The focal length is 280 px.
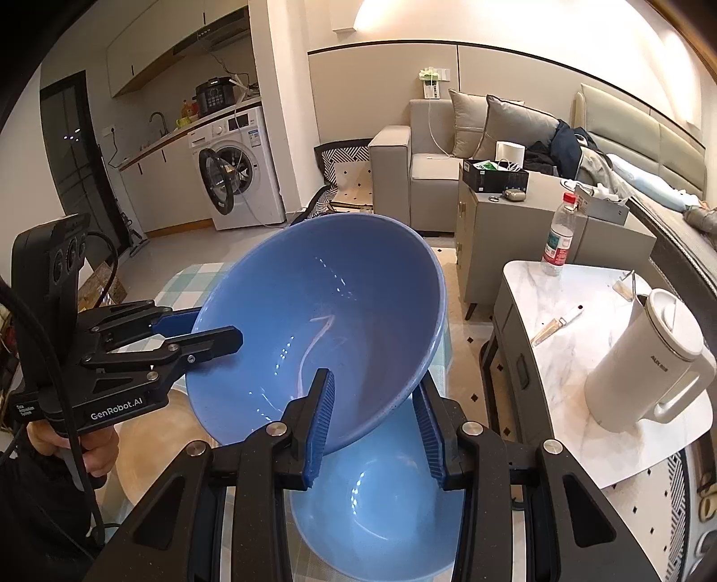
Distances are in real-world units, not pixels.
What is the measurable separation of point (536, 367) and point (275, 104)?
1696 millimetres

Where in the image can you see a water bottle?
(559, 237)

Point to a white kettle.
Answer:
(646, 363)

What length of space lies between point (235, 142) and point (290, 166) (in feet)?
1.34

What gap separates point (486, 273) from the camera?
2.604 ft

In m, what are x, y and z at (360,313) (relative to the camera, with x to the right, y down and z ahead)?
(-0.008, 0.003, 0.202)

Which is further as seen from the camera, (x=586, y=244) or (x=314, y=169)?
(x=314, y=169)

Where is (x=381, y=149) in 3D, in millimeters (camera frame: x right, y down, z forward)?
(44, -726, 1097)

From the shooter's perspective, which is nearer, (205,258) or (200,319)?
(200,319)

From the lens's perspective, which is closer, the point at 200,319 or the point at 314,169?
the point at 200,319

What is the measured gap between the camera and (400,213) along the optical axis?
1347 millimetres

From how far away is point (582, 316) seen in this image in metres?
0.50

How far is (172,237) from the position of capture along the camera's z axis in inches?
77.07

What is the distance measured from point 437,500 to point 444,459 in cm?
21.1

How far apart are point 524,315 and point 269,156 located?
1.61 meters

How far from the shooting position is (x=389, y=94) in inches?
56.97

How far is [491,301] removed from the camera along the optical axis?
86.7cm

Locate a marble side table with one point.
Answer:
[559,340]

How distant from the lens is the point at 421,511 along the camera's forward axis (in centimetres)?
21.2

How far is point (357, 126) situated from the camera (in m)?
1.66
